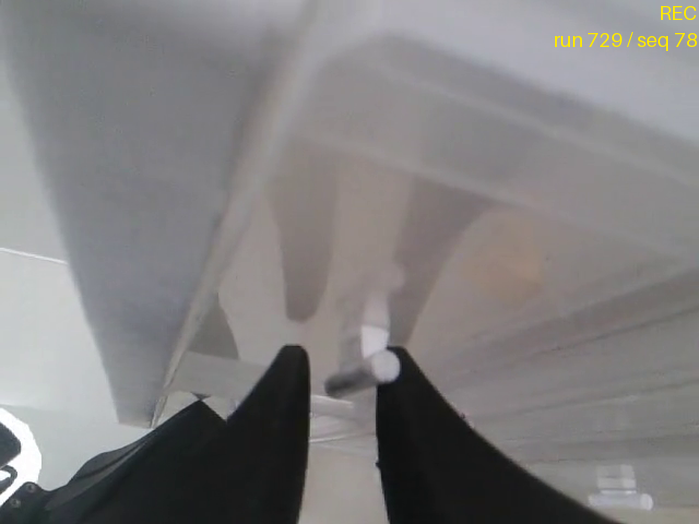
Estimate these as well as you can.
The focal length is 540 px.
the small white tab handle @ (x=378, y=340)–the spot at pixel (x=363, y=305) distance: 15 millimetres.
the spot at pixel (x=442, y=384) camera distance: 142 millimetres.
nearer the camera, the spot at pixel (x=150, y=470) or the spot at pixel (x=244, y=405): The spot at pixel (x=244, y=405).
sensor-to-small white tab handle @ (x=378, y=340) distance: 109 millimetres.
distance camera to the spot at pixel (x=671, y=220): 62 millimetres.
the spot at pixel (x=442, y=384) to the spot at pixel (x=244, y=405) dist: 68 millimetres.
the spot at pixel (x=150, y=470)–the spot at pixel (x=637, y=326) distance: 224 millimetres.
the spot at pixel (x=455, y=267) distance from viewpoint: 78 millimetres.
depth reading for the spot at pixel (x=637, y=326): 90 millimetres.
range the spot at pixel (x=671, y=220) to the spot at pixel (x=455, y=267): 27 millimetres.
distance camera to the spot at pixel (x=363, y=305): 97 millimetres.
